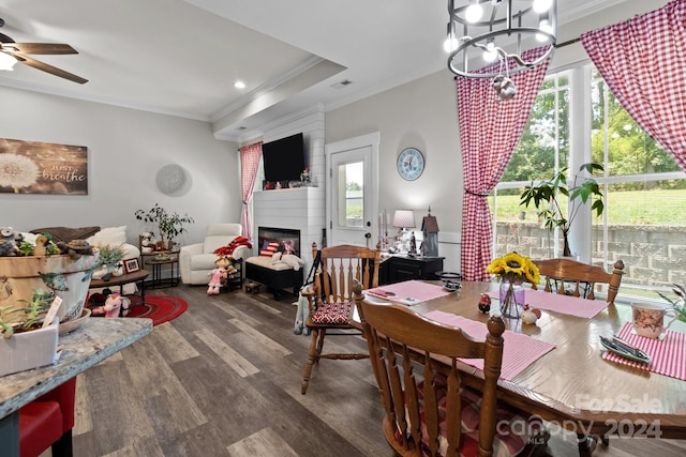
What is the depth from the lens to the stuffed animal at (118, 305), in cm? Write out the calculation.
Edges: (103, 306), (129, 305)
Real size across the view ≈ 29.3 cm
Size in pixels = sqrt((129 - 103)^2 + (306 - 305)^2) = 26 px
Focal length ≈ 320 px
Depth = focal length * real size / size in pixels = 320 * 29.3 / 26 = 360.6 cm
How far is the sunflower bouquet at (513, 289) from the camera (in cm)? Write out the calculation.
Edges: (513, 251), (513, 319)
Real size across the view ≈ 30.4 cm
Size in pixels = 319 - 251 = 68 px
Depth = focal length * real size / size in pixels = 320 * 30.4 / 68 = 143.1 cm
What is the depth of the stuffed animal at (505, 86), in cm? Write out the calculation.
Edges: (502, 75), (502, 100)
Real size across the view ≈ 12.2 cm
Size in pixels = 100 - 75 = 25 px
Depth = focal length * real size / size in pixels = 320 * 12.2 / 25 = 156.2 cm
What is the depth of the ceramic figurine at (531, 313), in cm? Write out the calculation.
Edges: (529, 304), (523, 324)
Real size across the view ≈ 8.8 cm
Size in pixels = sqrt((529 - 523)^2 + (324 - 304)^2) = 21 px
Depth = focal length * real size / size in pixels = 320 * 8.8 / 21 = 134.1 cm
